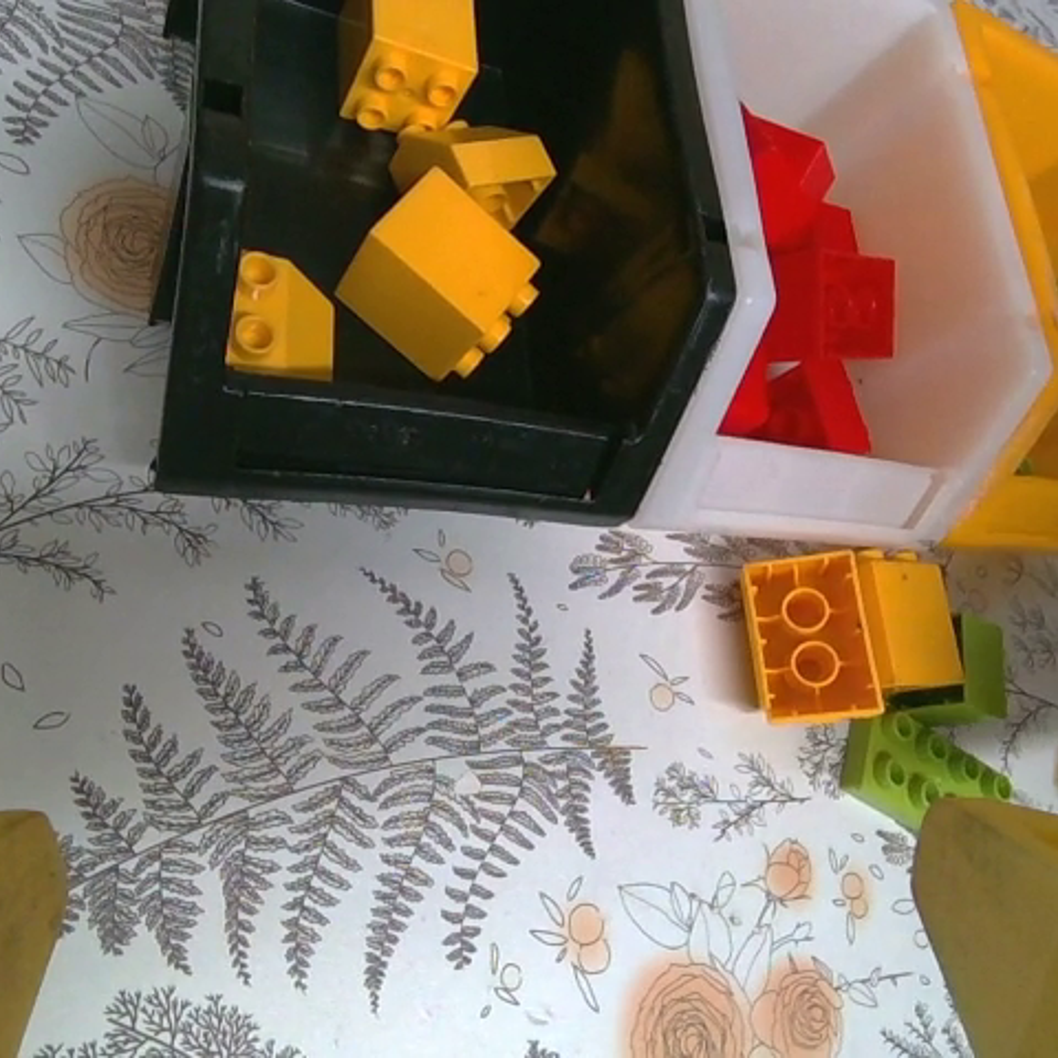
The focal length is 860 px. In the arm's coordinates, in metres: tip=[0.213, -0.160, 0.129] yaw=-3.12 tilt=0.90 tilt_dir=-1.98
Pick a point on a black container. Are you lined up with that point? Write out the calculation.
Black container: at (558, 428)
Where the gripper would land if lowered straight down: (246, 841)
Gap right in the picture ≈ 0.057 m
Gap up in the picture ≈ 0.092 m
Picture right, in the arm's axes = (cos(yaw), sin(yaw)) = (cos(-3.12), sin(-3.12)) = (-1.000, -0.022)
Picture up, in the arm's axes = (-sin(yaw), cos(yaw)) = (0.022, -1.000)
Move = gap right × picture right + gap up × picture up = 0.057 × (-1.000, -0.022) + 0.092 × (0.022, -1.000) = (-0.055, -0.093) m
Target = tip + move = (0.213, -0.160) + (-0.055, -0.093) = (0.158, -0.253) m
Length of the move = √((-0.055)² + (-0.093)²) = 0.108 m
Lined up (within 0.02 m)? 0.108 ≥ 0.02, so no
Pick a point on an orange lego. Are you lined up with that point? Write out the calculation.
Orange lego: at (812, 655)
Where the gripper would land if lowered straight down: (246, 841)
Gap right in the picture ≈ 0.158 m
Gap up in the picture ≈ 0.049 m
Picture right, in the arm's axes = (cos(yaw), sin(yaw)) = (cos(-3.12), sin(-3.12)) = (-1.000, -0.022)
Picture up, in the arm's axes = (-sin(yaw), cos(yaw)) = (0.022, -1.000)
Move = gap right × picture right + gap up × picture up = 0.158 × (-1.000, -0.022) + 0.049 × (0.022, -1.000) = (-0.157, -0.052) m
Target = tip + move = (0.213, -0.160) + (-0.157, -0.052) = (0.056, -0.212) m
Length of the move = √((-0.157)² + (-0.052)²) = 0.165 m
Lined up (within 0.02 m)? 0.165 ≥ 0.02, so no
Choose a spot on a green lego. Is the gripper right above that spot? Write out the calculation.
Green lego: at (900, 765)
Where the gripper would land if lowered straight down: (246, 841)
Gap right in the picture ≈ 0.199 m
Gap up in the picture ≈ 0.019 m
Picture right, in the arm's axes = (cos(yaw), sin(yaw)) = (cos(-3.12), sin(-3.12)) = (-1.000, -0.022)
Picture up, in the arm's axes = (-sin(yaw), cos(yaw)) = (0.022, -1.000)
Move = gap right × picture right + gap up × picture up = 0.199 × (-1.000, -0.022) + 0.019 × (0.022, -1.000) = (-0.199, -0.023) m
Target = tip + move = (0.213, -0.160) + (-0.199, -0.023) = (0.014, -0.183) m
Length of the move = √((-0.199)² + (-0.023)²) = 0.200 m
Lined up (within 0.02 m)? 0.200 ≥ 0.02, so no
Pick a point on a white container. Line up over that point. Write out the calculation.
White container: at (867, 76)
Where the gripper would land if lowered straight down: (246, 841)
Gap right in the picture ≈ 0.184 m
Gap up in the picture ≈ 0.249 m
Picture right, in the arm's axes = (cos(yaw), sin(yaw)) = (cos(-3.12), sin(-3.12)) = (-1.000, -0.022)
Picture up, in the arm's axes = (-sin(yaw), cos(yaw)) = (0.022, -1.000)
Move = gap right × picture right + gap up × picture up = 0.184 × (-1.000, -0.022) + 0.249 × (0.022, -1.000) = (-0.179, -0.253) m
Target = tip + move = (0.213, -0.160) + (-0.179, -0.253) = (0.034, -0.413) m
Length of the move = √((-0.179)² + (-0.253)²) = 0.310 m
Lined up to begin with (within 0.02 m)? 0.310 ≥ 0.02, so no
